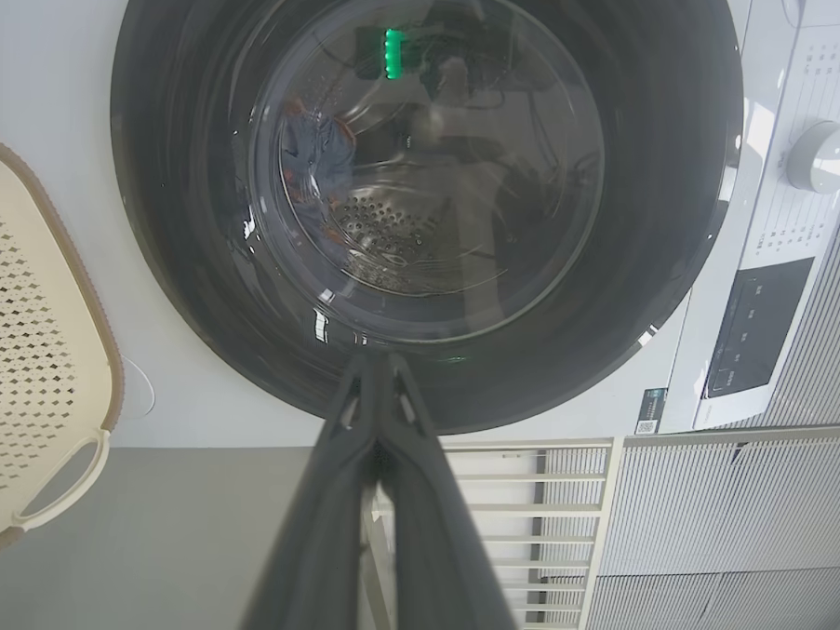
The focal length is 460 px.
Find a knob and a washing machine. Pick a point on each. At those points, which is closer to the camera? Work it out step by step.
Knob: at (825, 161), depth ≈ 35.2 cm
Washing machine: at (486, 166), depth ≈ 39.1 cm
Compare the depths: 35.2 < 39.1
Answer: knob
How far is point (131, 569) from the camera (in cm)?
64.9
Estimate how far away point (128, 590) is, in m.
0.64
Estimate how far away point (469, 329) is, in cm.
45.2
